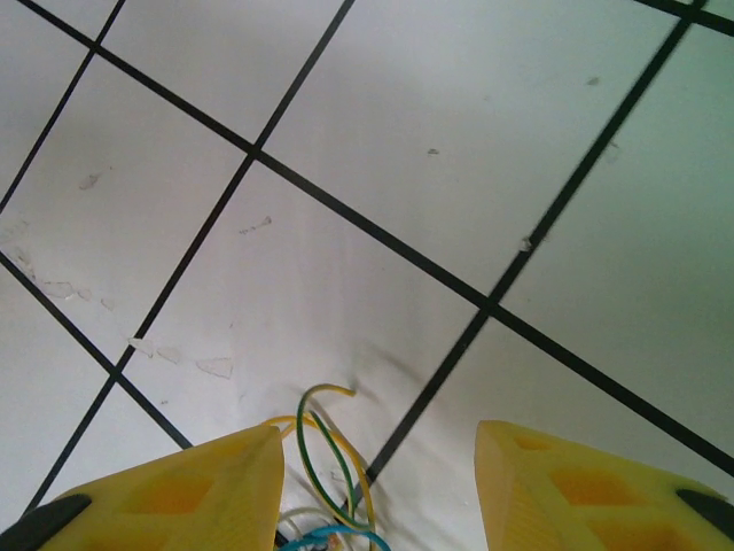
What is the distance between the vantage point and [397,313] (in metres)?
0.143

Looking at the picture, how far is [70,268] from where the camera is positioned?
0.186 m

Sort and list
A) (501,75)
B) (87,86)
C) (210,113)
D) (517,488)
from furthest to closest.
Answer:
1. (87,86)
2. (210,113)
3. (501,75)
4. (517,488)

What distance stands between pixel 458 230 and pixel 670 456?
0.272 ft

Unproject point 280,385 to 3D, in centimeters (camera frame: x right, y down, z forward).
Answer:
(-2.9, 3.5, 15.2)

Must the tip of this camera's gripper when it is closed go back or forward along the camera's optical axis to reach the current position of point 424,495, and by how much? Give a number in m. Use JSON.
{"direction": "forward", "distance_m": 0.041}

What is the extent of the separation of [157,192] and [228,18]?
7.3 cm

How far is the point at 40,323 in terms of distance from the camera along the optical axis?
18.8 centimetres

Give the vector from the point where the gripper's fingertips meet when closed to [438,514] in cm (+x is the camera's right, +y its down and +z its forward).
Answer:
(1.9, 3.4, 3.9)

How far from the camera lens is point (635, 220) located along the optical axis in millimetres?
125

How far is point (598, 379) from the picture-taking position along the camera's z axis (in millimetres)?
124

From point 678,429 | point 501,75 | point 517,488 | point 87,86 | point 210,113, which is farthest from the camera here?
point 87,86

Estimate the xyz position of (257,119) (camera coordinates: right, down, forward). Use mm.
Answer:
(-40, -59, 166)

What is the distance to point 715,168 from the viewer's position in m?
0.121

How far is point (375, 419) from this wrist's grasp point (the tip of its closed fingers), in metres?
0.049

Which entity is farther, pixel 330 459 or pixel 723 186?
pixel 330 459

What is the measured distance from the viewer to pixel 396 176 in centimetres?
14.8

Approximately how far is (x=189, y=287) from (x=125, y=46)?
111 mm

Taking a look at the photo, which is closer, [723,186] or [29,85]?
[723,186]

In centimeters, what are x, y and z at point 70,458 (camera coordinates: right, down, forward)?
(-11.6, 7.0, 17.5)

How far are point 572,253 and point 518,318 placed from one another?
0.024 m

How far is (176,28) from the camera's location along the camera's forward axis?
183mm

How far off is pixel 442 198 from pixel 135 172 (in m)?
0.124

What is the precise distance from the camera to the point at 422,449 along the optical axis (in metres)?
0.136

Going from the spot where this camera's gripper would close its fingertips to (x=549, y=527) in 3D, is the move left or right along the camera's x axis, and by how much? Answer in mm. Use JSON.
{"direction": "right", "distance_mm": 21}

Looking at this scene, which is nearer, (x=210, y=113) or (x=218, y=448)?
(x=218, y=448)

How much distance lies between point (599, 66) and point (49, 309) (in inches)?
8.71
